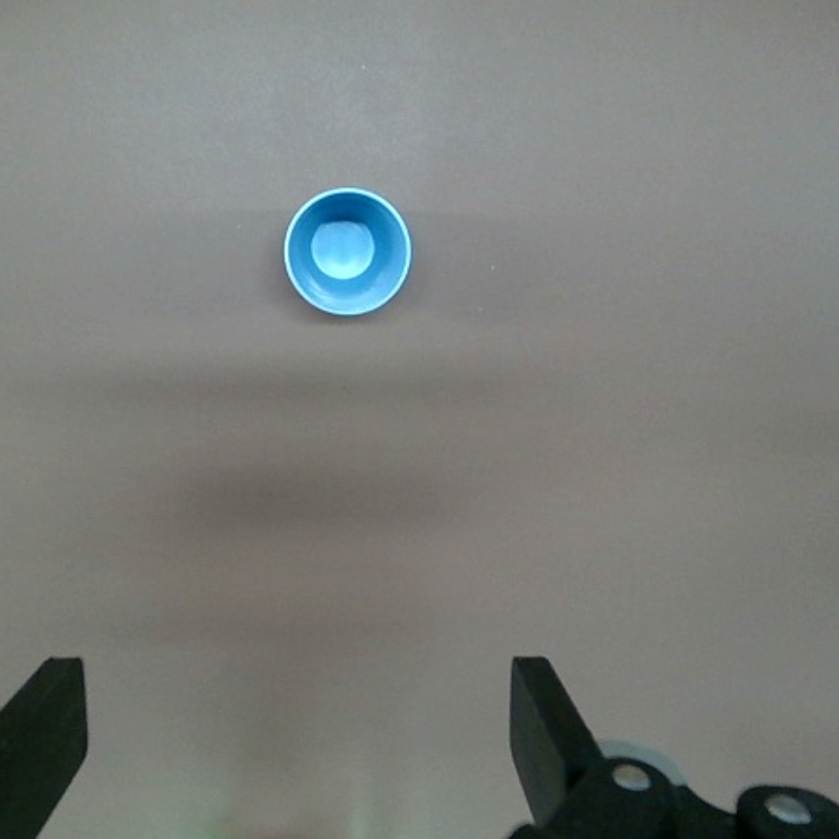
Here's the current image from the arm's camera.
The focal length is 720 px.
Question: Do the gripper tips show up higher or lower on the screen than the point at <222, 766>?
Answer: higher

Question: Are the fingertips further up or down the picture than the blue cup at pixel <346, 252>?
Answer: down

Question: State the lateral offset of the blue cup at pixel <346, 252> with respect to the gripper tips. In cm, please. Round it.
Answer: 1 cm to the right

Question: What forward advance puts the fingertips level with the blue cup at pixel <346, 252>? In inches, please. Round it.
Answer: 16 in

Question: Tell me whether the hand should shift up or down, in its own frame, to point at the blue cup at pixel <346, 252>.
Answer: up

